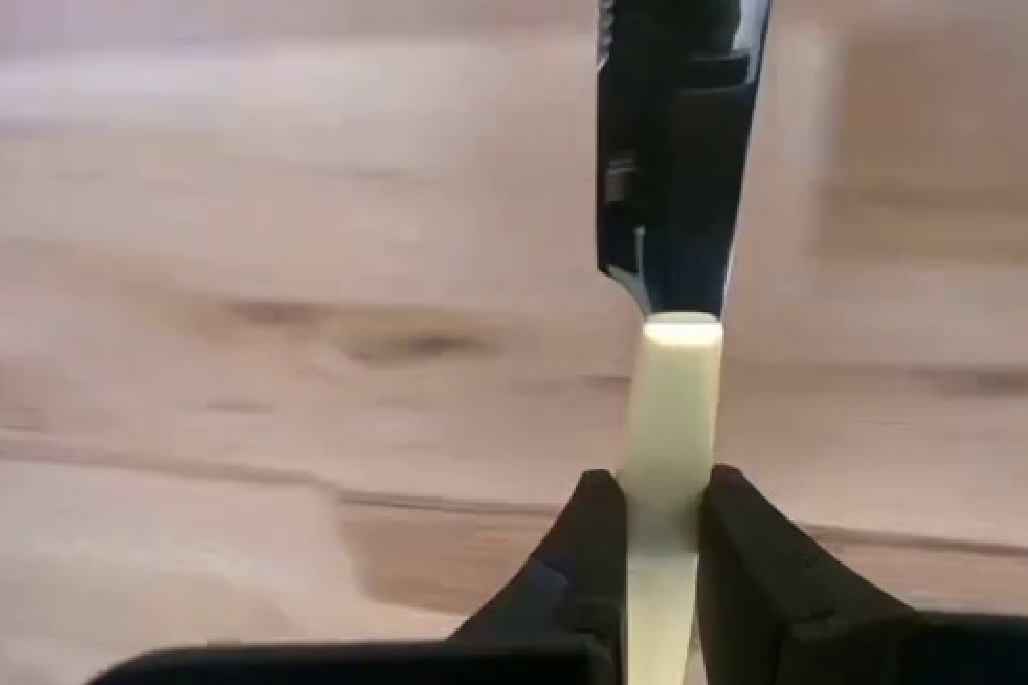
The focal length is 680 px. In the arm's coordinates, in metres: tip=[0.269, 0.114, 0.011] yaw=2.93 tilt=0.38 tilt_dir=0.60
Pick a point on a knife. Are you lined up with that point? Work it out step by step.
Knife: at (671, 399)
Spot straight below the gripper: (672, 414)
Offset right in the image ≈ 0.002 m
Offset up in the image ≈ 0.023 m
Image right, in the arm's axes = (cos(yaw), sin(yaw)) = (cos(2.93), sin(2.93)) = (-0.978, 0.210)
Image up, in the arm's axes = (-sin(yaw), cos(yaw)) = (-0.210, -0.978)
Move = offset right · image right + offset up · image up = 0.002 · (-0.978, 0.210) + 0.023 · (-0.210, -0.978) = (-0.007, -0.022) m
New position = tip + move = (0.269, 0.114) + (-0.007, -0.022) = (0.262, 0.092) m
Distance to move = √((-0.007)² + (-0.022)²) = 0.023 m
Lined up (within 0.02 m)? 0.023 ≥ 0.02, so no
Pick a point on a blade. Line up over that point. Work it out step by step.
Blade: at (671, 145)
Spot straight below the gripper: (672, 414)
Offset right in the image ≈ -0.002 m
Offset up in the image ≈ 0.053 m
Image right, in the arm's axes = (cos(yaw), sin(yaw)) = (cos(2.93), sin(2.93)) = (-0.978, 0.210)
Image up, in the arm's axes = (-sin(yaw), cos(yaw)) = (-0.210, -0.978)
Move = offset right · image right + offset up · image up = -0.002 · (-0.978, 0.210) + 0.053 · (-0.210, -0.978) = (-0.009, -0.052) m
New position = tip + move = (0.269, 0.114) + (-0.009, -0.052) = (0.260, 0.062) m
Distance to move = √((-0.009)² + (-0.052)²) = 0.053 m
Already lined up (within 0.02 m)? 0.053 ≥ 0.02, so no
